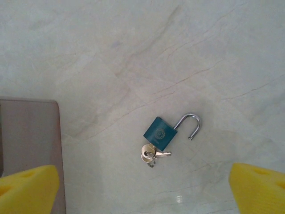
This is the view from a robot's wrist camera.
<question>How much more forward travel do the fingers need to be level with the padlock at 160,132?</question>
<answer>7.4 cm in the pointing direction.</answer>
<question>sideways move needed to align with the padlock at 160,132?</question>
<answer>Looks like 1.8 cm right.</answer>
